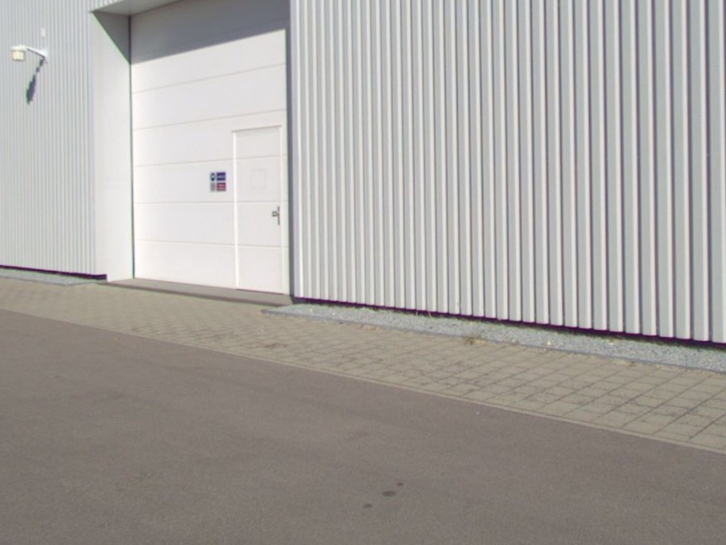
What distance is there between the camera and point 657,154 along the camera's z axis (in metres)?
6.45

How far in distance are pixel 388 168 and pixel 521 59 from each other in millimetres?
1951

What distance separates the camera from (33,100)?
1455 cm

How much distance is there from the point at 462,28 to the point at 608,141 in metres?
1.95

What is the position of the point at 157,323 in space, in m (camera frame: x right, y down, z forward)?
(-2.28, 0.53, 9.10)

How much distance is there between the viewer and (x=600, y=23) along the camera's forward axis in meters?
6.65

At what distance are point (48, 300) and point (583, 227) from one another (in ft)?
25.5

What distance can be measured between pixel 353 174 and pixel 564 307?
116 inches

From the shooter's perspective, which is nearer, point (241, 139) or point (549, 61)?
point (549, 61)

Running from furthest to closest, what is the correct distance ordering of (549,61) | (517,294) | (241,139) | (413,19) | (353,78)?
(241,139), (353,78), (413,19), (517,294), (549,61)

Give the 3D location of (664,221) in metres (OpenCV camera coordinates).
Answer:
(2.51, -0.41, 6.48)

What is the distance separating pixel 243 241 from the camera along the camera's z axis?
1152 cm

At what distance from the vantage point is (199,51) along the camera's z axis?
39.3 ft

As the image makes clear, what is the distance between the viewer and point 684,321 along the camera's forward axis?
640 cm

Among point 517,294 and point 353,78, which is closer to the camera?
point 517,294

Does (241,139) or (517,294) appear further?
(241,139)

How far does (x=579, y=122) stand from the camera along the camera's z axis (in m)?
6.91

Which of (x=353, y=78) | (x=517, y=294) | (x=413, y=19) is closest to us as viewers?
(x=517, y=294)

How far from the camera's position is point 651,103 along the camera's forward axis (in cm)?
641

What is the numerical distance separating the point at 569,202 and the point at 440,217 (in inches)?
58.0

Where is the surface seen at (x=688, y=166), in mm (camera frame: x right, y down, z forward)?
(2635, -826, 6246)

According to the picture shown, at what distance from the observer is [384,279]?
344 inches

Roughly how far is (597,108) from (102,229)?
9160 mm
